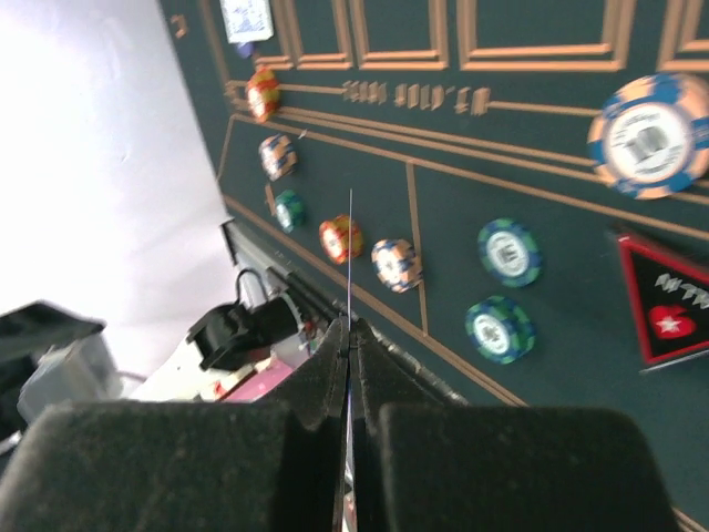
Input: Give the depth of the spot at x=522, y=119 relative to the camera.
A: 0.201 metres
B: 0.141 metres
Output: A
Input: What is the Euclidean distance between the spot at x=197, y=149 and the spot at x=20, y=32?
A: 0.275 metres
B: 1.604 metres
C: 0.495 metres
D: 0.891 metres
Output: A
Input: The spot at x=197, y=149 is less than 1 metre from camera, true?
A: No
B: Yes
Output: B
